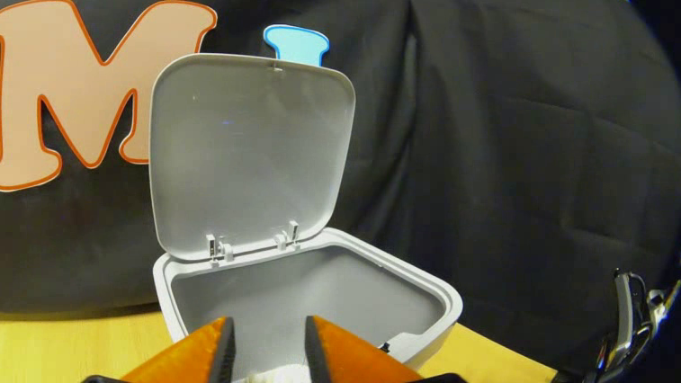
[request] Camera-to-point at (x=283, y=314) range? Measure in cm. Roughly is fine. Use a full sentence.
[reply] From the look of it, the point at (x=283, y=314) is 29 centimeters from the camera.
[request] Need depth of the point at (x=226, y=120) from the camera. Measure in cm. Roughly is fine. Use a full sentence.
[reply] The distance between the lens and the point at (x=226, y=120) is 19 centimeters.
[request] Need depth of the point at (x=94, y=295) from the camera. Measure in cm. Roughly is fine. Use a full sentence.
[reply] The point at (x=94, y=295) lies at roughly 31 centimeters from the camera.
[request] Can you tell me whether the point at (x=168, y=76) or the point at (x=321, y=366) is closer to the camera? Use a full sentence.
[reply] Of the point at (x=168, y=76) and the point at (x=321, y=366), the one in front from the camera's view is the point at (x=321, y=366).
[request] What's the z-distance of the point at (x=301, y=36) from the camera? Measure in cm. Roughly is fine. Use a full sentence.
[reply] The range from the camera to the point at (x=301, y=36) is 49 centimeters.
